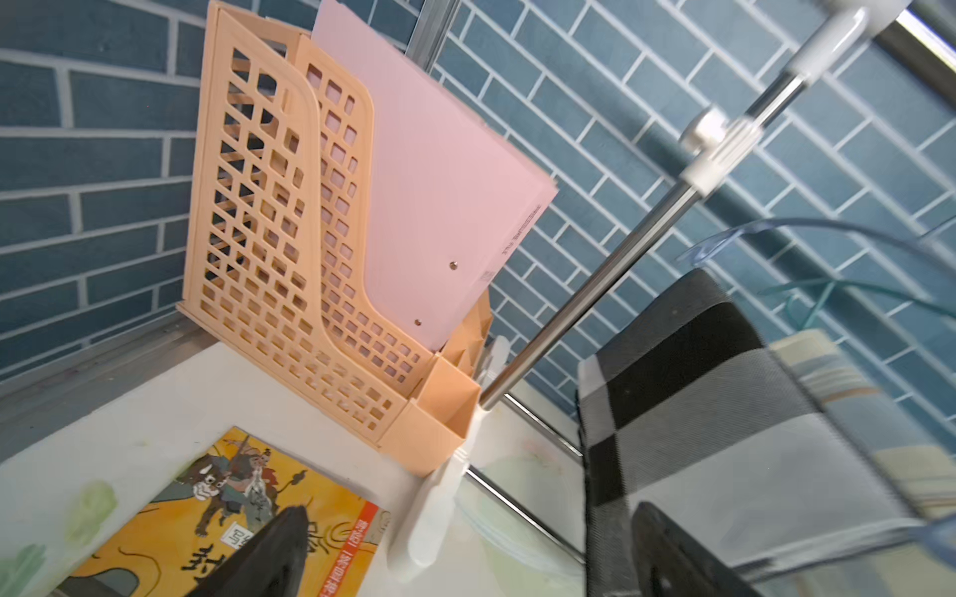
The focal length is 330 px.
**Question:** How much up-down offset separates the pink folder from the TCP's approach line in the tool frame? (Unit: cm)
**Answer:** up 4.5 cm

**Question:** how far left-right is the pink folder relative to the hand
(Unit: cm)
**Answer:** left 0.4 cm

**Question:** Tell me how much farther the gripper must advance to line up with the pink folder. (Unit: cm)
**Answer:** around 25.3 cm

